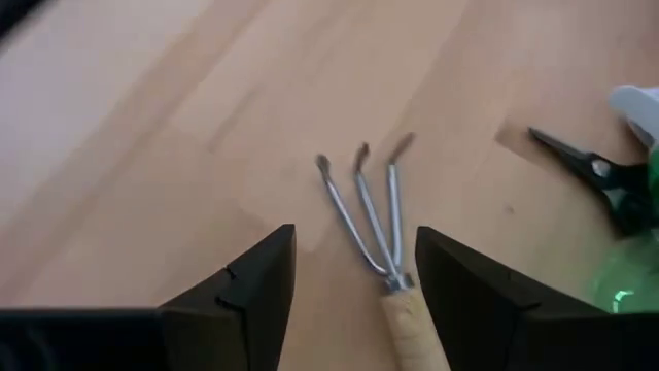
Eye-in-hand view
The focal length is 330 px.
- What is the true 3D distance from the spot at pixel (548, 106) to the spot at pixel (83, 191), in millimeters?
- 227 mm.
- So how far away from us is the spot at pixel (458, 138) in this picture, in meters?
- 0.16 m.
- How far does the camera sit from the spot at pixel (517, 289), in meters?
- 0.07 m.
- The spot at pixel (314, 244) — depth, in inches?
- 6 in.
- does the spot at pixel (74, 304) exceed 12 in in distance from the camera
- Nope.
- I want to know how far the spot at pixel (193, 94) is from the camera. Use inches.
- 6 in.
